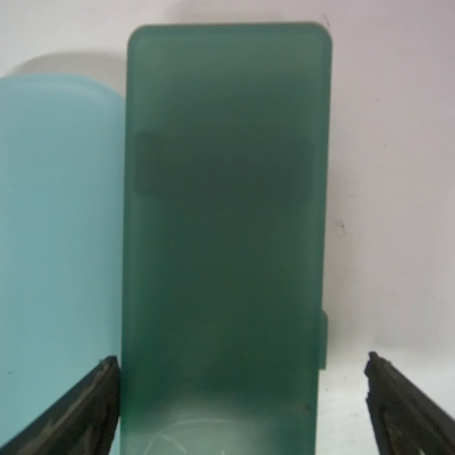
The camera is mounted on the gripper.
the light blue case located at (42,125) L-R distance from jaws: 3 inches left
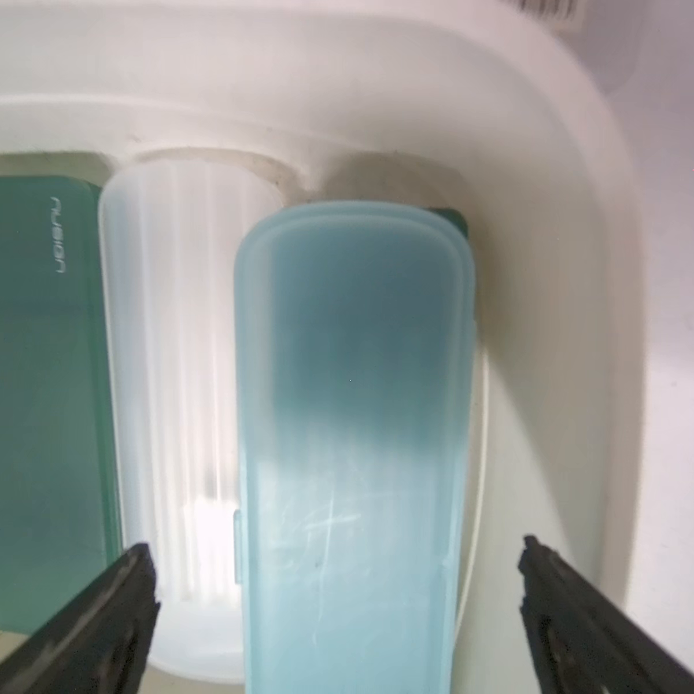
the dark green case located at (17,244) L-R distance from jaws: 5 inches left
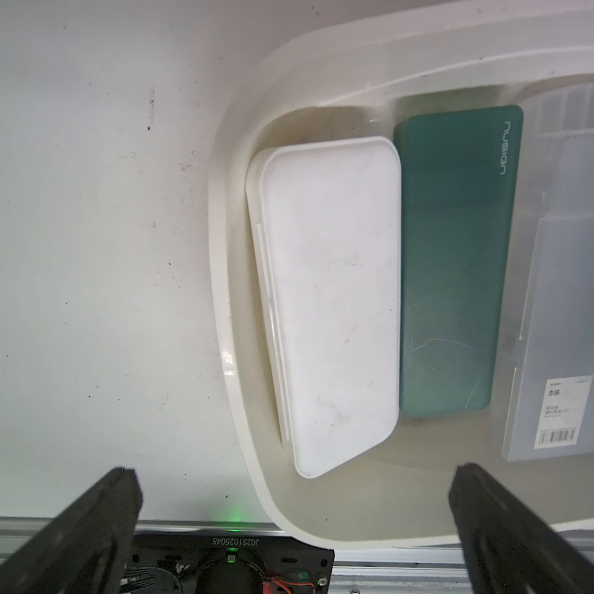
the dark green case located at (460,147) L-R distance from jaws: 4 inches right
